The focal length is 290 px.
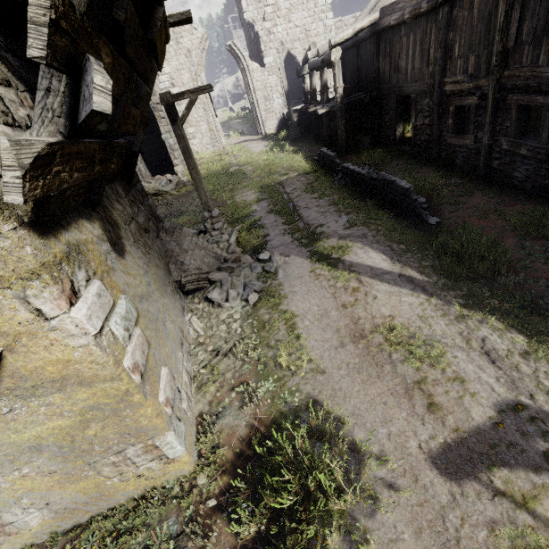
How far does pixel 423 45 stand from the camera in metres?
10.5

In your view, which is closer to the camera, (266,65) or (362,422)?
(362,422)

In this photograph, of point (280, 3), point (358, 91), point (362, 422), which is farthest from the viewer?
point (280, 3)

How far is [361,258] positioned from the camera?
7.28 metres

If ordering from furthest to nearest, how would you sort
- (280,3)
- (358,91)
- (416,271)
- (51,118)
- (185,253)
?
(280,3) > (358,91) > (185,253) > (416,271) > (51,118)

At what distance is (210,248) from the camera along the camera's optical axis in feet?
28.1

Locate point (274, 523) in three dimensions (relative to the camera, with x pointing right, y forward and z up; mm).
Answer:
(1, 3544, -3055)

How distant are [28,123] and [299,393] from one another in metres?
5.14

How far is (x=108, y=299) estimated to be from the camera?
3450 mm

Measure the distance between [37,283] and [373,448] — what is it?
13.9ft

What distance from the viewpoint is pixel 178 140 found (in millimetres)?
8635

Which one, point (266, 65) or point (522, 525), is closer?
point (522, 525)

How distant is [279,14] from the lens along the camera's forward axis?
835 inches

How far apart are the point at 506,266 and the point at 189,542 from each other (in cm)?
705

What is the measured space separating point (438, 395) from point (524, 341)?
1.74 m

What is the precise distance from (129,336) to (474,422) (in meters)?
4.60

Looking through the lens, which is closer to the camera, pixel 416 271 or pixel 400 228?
pixel 416 271

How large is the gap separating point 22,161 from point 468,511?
17.4 ft

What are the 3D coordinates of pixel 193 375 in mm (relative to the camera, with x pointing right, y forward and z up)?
(-1635, 5801, -2029)

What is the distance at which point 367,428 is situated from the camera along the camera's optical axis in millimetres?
4005

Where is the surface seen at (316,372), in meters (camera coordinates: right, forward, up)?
(0.73, 4.99, -1.71)

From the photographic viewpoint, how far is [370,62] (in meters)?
14.2

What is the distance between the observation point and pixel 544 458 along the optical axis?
10.7 feet
